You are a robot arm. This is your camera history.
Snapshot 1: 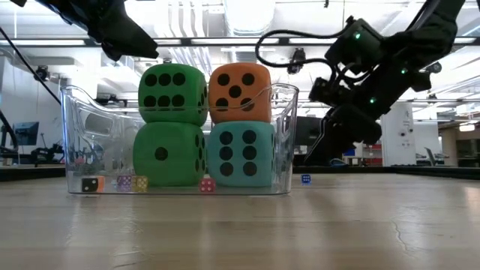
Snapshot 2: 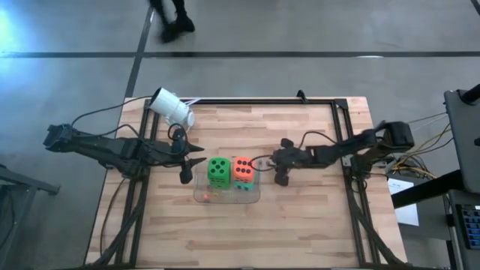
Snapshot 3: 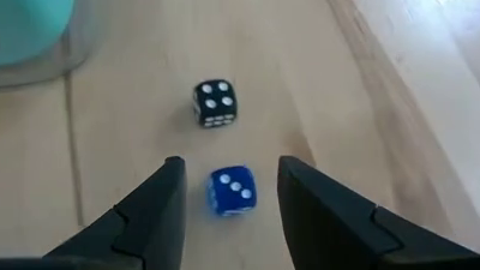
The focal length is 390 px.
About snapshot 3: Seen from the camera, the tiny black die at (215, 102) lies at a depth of fourteen centimetres.
